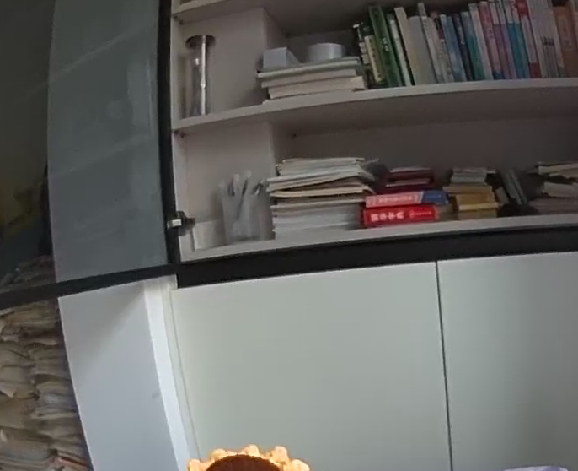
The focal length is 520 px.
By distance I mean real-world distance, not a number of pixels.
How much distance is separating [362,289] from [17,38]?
737 millimetres

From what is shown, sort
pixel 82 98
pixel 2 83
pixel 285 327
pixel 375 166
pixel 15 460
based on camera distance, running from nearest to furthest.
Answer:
pixel 2 83, pixel 82 98, pixel 285 327, pixel 375 166, pixel 15 460

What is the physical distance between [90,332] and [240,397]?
1.114 feet

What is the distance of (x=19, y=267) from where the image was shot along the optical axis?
659mm

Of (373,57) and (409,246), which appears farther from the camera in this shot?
(373,57)

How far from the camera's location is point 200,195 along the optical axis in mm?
1098

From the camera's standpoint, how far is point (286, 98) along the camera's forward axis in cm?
100.2

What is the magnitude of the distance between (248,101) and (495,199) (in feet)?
1.766

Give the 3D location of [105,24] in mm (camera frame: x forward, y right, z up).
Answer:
(915, -370, 416)

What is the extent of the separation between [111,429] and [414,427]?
2.056 feet

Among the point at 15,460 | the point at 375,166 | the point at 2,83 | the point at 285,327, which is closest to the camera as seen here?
the point at 2,83

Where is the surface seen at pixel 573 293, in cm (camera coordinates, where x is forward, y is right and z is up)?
(81.7, 49.9, -9.1)

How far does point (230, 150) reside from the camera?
3.548 feet

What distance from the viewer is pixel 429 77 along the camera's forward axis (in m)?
1.039

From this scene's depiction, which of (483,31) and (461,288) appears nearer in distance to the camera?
(461,288)

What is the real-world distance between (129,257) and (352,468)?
579 millimetres

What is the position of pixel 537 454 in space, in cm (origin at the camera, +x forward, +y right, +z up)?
(83.2, 46.2, -40.7)

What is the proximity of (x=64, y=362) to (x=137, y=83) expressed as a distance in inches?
24.89

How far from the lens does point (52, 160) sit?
2.517 ft

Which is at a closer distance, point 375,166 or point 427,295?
point 427,295

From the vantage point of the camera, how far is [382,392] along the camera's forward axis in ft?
2.983

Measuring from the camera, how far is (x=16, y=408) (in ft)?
3.920

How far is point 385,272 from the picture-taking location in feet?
2.976
